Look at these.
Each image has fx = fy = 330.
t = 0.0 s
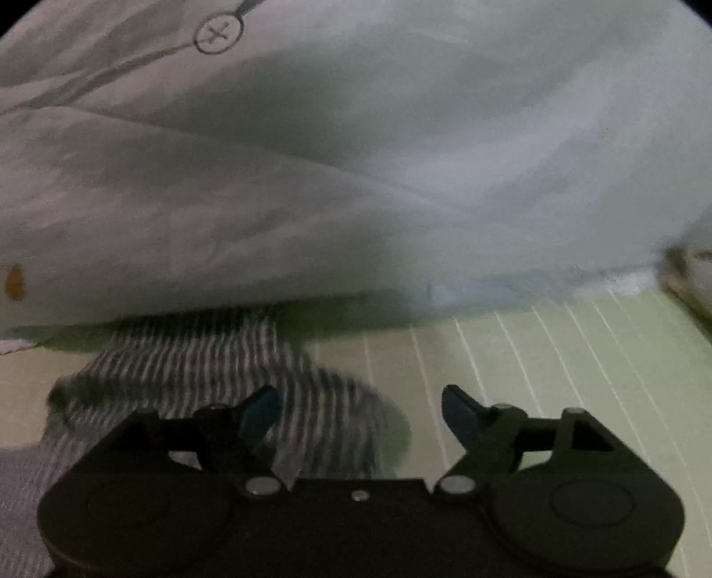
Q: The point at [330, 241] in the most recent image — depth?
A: The camera is separated from the point at [330, 241] in the most recent image by 6.9 inches.
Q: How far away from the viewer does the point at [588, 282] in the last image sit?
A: The z-distance from the camera to the point at [588, 282] in the last image is 8.9 inches.
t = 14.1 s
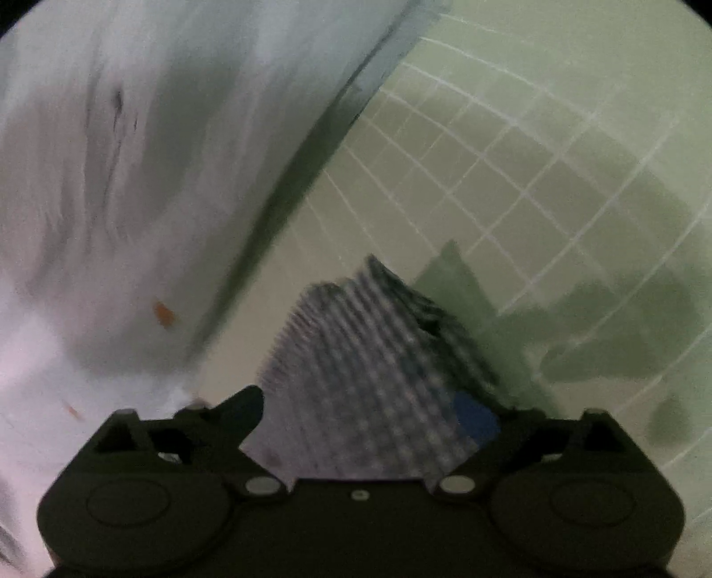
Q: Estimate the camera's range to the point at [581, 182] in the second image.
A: The point at [581, 182] in the second image lies at roughly 6.3 inches from the camera.
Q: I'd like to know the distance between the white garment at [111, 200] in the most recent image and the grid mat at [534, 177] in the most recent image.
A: The white garment at [111, 200] in the most recent image and the grid mat at [534, 177] in the most recent image sit about 15.2 inches from each other.
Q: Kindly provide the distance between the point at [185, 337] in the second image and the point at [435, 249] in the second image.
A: A string stretched from the point at [185, 337] in the second image to the point at [435, 249] in the second image would measure 17.1 inches.
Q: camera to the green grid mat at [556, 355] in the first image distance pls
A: The distance from the camera to the green grid mat at [556, 355] in the first image is 7.6 inches.
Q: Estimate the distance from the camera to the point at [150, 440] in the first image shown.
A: The scene depth at the point at [150, 440] in the first image shown is 2.9 inches.
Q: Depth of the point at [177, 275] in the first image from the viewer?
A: The point at [177, 275] in the first image sits 6.7 inches from the camera.
